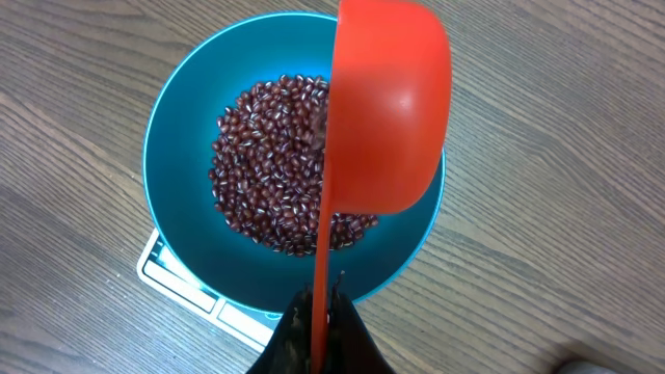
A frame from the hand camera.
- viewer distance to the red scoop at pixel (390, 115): 7.4 centimeters.
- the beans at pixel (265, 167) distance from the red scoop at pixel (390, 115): 16.6 centimeters.
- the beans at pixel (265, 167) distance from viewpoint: 23.0 centimeters.
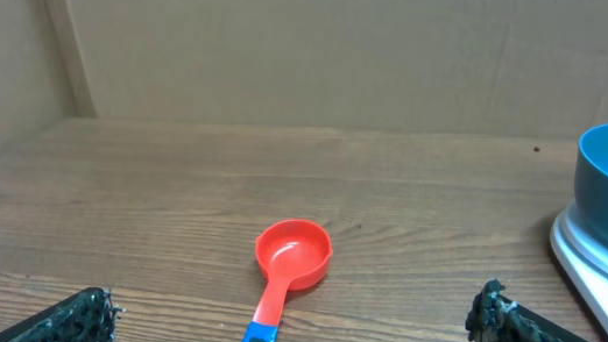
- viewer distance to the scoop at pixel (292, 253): 34.1 centimeters.
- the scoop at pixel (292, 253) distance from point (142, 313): 13.3 centimeters.
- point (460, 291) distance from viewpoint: 31.4 centimeters.
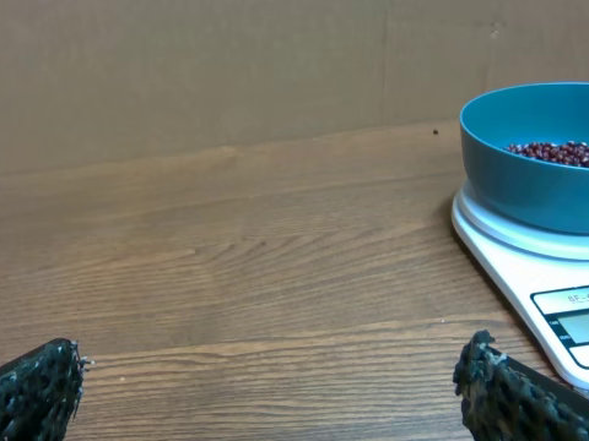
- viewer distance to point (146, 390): 26.1 centimeters.
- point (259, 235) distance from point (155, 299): 11.6 centimeters.
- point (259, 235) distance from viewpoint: 39.4 centimeters.
